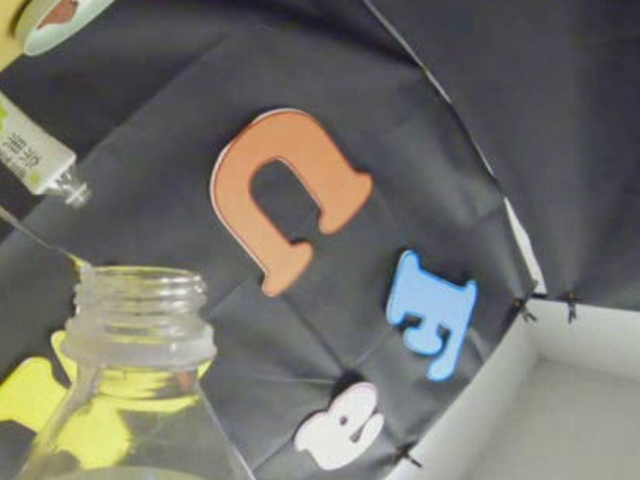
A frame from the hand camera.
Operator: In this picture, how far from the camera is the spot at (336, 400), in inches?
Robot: Maybe 44.7 inches.
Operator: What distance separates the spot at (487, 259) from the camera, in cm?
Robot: 134.1 centimetres.
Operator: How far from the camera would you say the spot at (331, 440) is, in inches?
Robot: Around 45.8 inches.
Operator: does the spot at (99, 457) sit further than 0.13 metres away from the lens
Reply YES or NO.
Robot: NO
